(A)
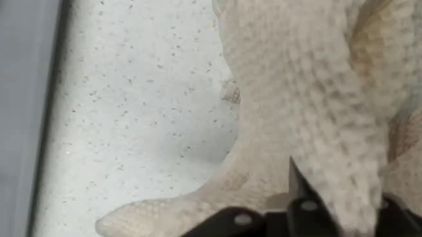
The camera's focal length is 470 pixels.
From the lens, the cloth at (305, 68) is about 13.6 centimeters away.
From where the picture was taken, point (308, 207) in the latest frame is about 12.2 centimeters away.
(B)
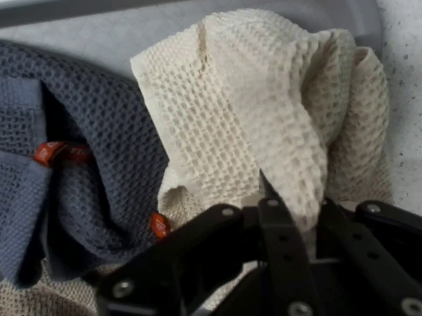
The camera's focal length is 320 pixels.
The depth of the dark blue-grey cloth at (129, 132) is 19.0 centimeters.
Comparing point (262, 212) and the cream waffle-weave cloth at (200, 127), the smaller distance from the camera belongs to point (262, 212).
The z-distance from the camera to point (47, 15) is 19.4 centimeters.
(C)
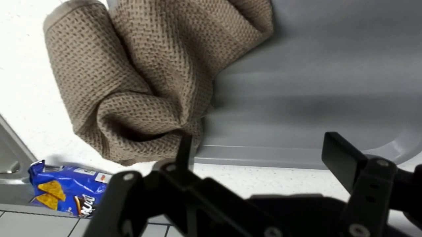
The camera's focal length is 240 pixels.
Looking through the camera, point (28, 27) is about 26.0 centimeters away.
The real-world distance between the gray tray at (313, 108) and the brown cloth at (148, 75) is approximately 17.5 centimeters.
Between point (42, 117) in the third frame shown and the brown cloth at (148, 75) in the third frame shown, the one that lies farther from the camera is point (42, 117) in the third frame shown.
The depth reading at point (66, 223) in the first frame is 42.2 centimeters.
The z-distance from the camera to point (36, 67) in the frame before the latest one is 18.2 centimeters.
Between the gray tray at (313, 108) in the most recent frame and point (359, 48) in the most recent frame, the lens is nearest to point (359, 48) in the most recent frame.
